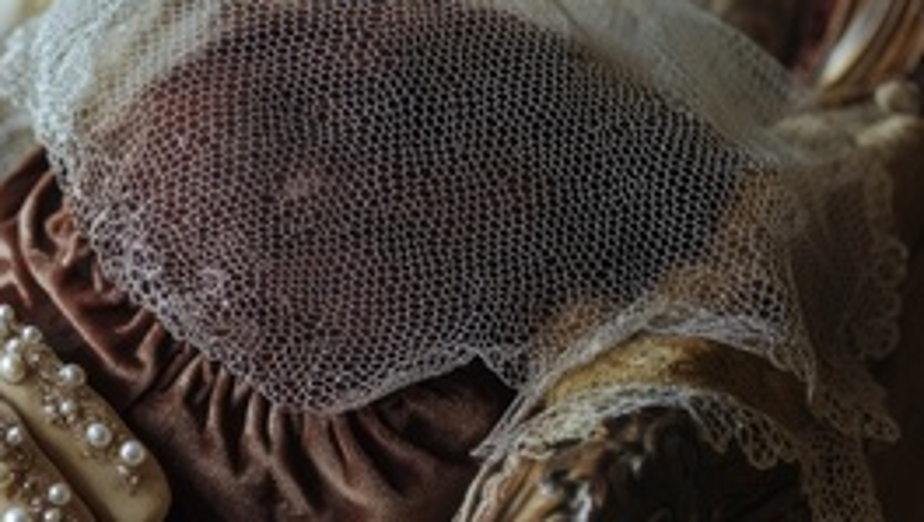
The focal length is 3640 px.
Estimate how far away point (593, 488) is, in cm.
117.3
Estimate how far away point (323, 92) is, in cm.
129.9
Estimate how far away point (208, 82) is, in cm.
130.2
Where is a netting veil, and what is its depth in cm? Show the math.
Position in the image: (456, 162)
Edges: (22, 29), (890, 303)
Span in pixels = √((890 − 22)² + (303 − 29)²) = 910 px
True span ≈ 32.6 cm
Distance from the camera = focal length × true span ÷ span in pixels = 3640 × 32.6 ÷ 910 = 130.4 cm
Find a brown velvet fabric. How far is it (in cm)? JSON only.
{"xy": [243, 446], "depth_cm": 131.3}
